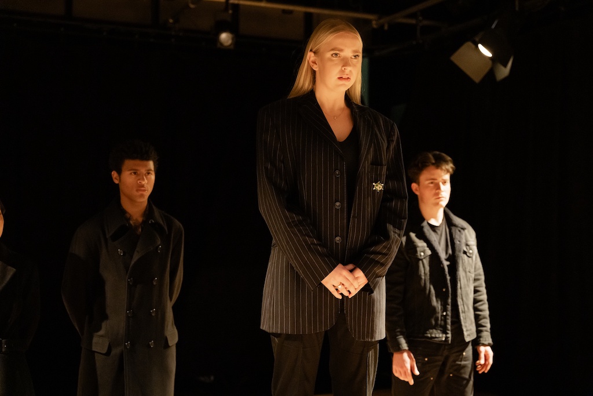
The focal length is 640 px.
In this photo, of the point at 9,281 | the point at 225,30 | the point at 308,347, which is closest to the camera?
the point at 308,347

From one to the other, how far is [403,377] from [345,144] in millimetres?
1339

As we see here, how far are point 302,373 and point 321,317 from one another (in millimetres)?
188

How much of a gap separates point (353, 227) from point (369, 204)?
10cm

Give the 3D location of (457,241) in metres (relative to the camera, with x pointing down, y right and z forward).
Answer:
(0.22, 0.82, 3.30)

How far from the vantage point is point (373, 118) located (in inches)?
87.2

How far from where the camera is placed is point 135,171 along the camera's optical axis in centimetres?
332

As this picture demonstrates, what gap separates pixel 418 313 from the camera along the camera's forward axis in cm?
314

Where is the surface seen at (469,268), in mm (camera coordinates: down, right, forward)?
(364, 893, 3314)

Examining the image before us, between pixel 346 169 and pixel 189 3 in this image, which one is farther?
pixel 189 3

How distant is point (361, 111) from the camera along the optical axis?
2.22 meters

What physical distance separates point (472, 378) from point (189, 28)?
338 cm

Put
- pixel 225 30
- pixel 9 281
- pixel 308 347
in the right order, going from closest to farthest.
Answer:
pixel 308 347 → pixel 9 281 → pixel 225 30

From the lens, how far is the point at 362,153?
2.09 m

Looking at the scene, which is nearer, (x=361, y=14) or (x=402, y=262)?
(x=402, y=262)

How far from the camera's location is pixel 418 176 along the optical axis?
3373 millimetres

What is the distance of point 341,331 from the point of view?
81.0 inches

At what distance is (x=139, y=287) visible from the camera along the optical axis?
3.19 m

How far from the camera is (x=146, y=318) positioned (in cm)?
319

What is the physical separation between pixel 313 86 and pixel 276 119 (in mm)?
252

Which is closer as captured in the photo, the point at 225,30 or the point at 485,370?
the point at 485,370

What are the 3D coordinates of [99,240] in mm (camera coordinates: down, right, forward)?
(210, -978, 3195)

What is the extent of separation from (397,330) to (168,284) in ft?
4.01
